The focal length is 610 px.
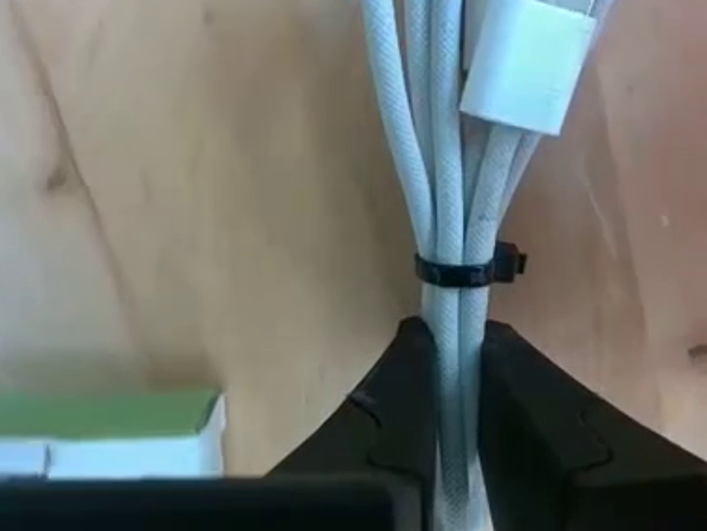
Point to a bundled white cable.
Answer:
(449, 197)

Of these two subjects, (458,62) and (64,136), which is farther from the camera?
(64,136)

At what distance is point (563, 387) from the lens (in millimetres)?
77

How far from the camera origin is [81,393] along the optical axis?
0.395 ft

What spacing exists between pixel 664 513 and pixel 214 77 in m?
0.089

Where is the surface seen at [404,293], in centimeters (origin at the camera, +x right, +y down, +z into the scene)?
(0.9, 0.5, 10.9)

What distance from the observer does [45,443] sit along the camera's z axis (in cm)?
10.5

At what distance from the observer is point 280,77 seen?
101 mm

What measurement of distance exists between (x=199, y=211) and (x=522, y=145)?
0.184 feet

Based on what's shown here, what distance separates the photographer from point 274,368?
0.116m

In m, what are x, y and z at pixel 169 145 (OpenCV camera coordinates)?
(-0.031, -0.020, 0.105)

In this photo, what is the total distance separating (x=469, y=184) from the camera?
8.6 centimetres

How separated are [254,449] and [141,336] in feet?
0.099

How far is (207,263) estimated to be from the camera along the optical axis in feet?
0.364

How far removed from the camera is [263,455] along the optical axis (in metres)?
0.121

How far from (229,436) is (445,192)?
0.067 m

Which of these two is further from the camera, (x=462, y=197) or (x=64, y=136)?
(x=64, y=136)
